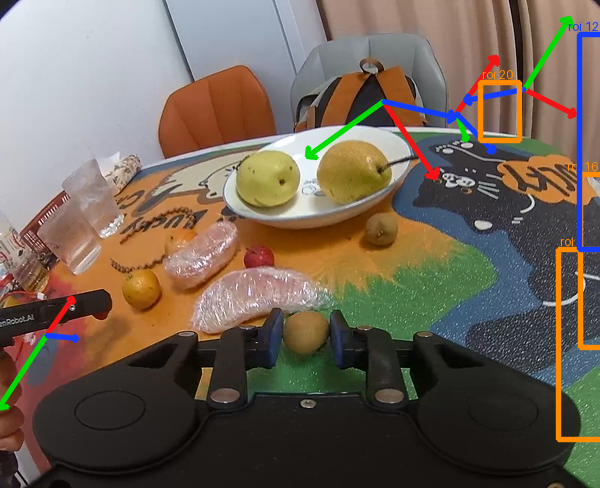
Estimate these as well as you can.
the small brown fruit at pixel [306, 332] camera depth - 0.128 metres.
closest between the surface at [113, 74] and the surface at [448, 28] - The surface at [113, 74].
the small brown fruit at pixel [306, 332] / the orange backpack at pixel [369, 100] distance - 0.659 metres.
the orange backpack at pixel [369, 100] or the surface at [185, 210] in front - The surface at [185, 210].
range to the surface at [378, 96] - 0.613 metres.
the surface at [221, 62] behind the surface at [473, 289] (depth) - 0.772 metres.
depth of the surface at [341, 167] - 0.228 metres.
